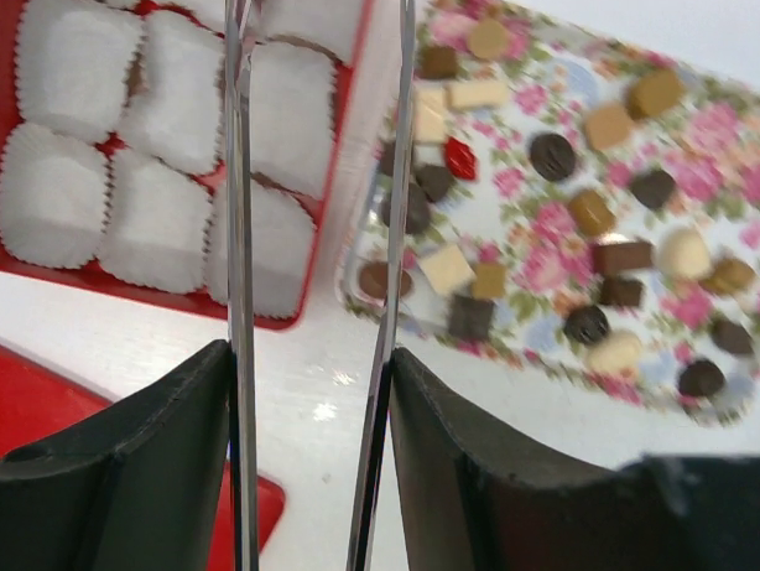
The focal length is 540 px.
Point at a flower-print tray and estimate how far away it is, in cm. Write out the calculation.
Location: (756, 152)
Edges: (546, 372), (654, 53)
Size in pixels = sqrt((654 - 546)^2 + (372 - 53)^2) = 337 px
Actual size: about 21.3 cm
Depth = focal length * actual size / size in pixels = 540 * 21.3 / 337 = 34.1 cm
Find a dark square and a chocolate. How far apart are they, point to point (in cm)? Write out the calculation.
Dark square: pixel (472, 313), depth: about 34.6 cm
Chocolate: pixel (552, 155), depth: about 33.4 cm
Offset across the image: about 11.1 cm
Depth offset = 34.6 - 33.4 = 1.2 cm
Straight-line distance = sqrt(offset across the image^2 + depth offset^2) = sqrt(11.1^2 + 1.2^2) = 11.2 cm
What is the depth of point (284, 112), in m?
0.34
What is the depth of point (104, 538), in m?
0.06
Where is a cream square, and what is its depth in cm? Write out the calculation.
Location: (446, 269)
Edges: (436, 251), (458, 288)
Size in pixels = sqrt((458 - 436)^2 + (288 - 251)^2) = 43 px
Actual size: about 2.8 cm
Depth = focal length * actual size / size in pixels = 540 * 2.8 / 43 = 35.2 cm
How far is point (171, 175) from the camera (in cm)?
34.5
